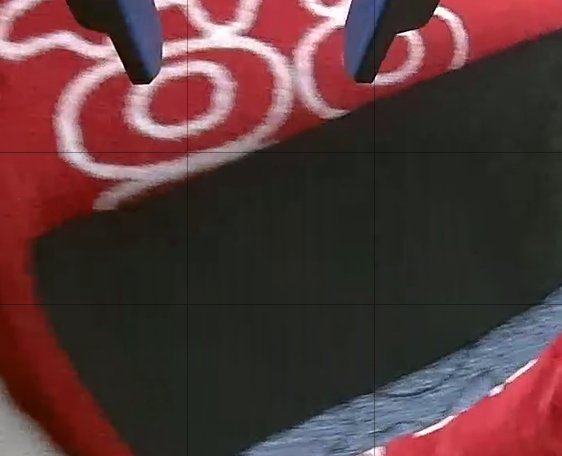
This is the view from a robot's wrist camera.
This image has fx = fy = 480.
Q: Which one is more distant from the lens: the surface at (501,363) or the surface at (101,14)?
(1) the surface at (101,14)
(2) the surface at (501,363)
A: 2
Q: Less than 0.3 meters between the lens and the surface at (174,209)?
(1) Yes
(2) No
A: 1
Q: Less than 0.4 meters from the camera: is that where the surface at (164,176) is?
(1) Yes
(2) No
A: 1
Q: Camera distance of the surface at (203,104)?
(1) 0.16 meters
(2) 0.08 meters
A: 1
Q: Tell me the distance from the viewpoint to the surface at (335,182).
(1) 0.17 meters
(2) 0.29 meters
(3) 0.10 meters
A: 1
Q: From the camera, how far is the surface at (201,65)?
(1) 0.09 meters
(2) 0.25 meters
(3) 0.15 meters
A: 3
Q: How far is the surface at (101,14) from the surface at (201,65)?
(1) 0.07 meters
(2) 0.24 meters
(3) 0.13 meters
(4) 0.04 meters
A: 1
